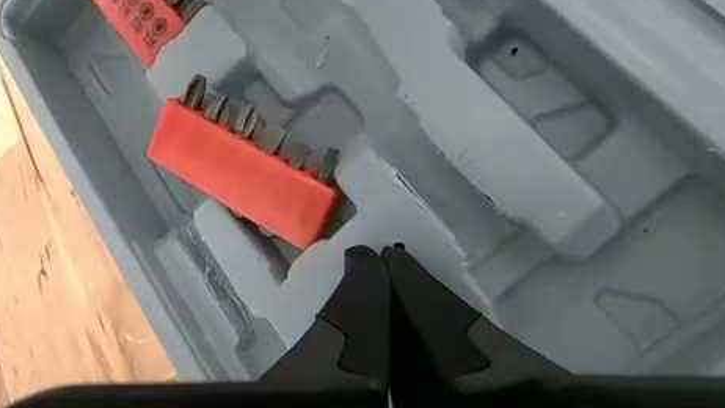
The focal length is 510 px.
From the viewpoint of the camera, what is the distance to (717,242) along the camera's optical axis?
0.10 meters

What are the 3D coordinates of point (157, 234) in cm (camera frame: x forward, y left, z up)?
(14.1, 5.8, -0.9)

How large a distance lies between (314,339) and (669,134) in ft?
0.27

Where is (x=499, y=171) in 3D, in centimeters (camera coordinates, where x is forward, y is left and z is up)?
(10.5, -2.8, 0.7)

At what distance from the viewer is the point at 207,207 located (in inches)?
5.09

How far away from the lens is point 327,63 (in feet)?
0.42

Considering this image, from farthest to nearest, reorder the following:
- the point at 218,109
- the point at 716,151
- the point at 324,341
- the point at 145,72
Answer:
1. the point at 145,72
2. the point at 218,109
3. the point at 716,151
4. the point at 324,341

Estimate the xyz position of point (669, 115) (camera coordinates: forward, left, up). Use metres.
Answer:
(0.100, -0.059, 0.017)

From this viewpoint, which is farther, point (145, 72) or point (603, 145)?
point (145, 72)

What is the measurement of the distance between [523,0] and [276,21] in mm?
61

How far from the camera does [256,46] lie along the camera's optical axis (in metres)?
0.13

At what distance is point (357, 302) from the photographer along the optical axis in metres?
0.08

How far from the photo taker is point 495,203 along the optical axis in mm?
106

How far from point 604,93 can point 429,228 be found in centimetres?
4.6

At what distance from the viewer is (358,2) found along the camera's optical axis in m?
0.12

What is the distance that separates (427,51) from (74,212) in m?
0.13

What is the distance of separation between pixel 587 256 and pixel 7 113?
0.20 m

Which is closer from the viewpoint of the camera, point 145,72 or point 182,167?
point 182,167

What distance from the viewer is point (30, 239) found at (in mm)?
174

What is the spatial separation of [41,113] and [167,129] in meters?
0.05

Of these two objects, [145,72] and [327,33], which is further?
[145,72]

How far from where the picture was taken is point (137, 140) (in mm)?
154

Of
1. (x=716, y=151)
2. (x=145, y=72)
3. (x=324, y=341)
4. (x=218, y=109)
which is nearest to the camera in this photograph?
(x=324, y=341)
